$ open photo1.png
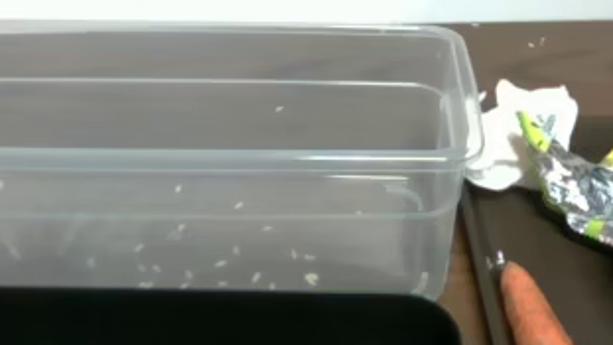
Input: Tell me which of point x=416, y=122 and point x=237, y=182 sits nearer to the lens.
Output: point x=237, y=182
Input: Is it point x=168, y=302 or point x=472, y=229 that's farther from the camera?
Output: point x=472, y=229
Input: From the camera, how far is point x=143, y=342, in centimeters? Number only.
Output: 28.8
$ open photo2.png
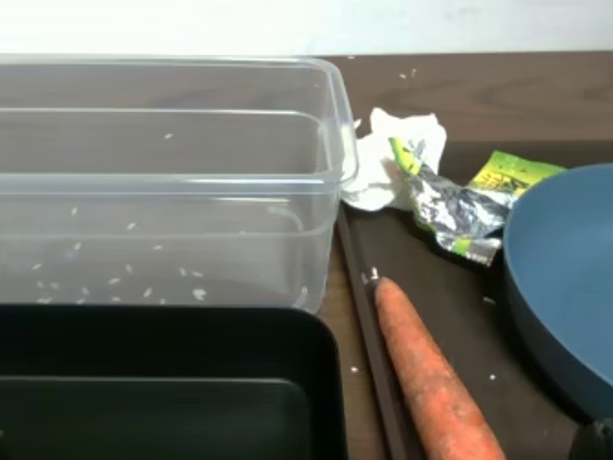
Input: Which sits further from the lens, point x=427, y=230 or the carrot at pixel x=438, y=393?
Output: point x=427, y=230
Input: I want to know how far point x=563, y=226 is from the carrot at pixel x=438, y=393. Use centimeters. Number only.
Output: 15.0
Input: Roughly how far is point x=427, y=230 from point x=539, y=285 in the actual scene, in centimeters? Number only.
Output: 7.0
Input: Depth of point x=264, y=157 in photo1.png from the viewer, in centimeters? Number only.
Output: 25.6
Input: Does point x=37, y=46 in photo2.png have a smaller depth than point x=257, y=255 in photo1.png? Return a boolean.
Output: False
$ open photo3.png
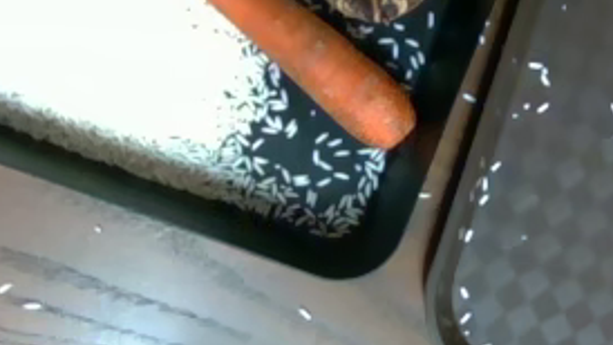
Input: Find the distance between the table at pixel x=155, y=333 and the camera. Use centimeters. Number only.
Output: 32.1
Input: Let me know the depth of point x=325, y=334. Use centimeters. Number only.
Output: 32.4
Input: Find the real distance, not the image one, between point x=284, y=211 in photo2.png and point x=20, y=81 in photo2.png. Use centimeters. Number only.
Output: 19.9
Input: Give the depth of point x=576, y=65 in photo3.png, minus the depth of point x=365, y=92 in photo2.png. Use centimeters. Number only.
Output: -22.5
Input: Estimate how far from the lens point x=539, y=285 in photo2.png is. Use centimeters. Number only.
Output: 32.1
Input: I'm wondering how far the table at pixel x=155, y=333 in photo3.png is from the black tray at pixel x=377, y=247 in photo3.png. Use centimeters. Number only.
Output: 9.9
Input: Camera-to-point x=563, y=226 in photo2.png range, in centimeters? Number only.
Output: 34.8
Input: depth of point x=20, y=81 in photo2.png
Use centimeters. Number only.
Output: 35.0
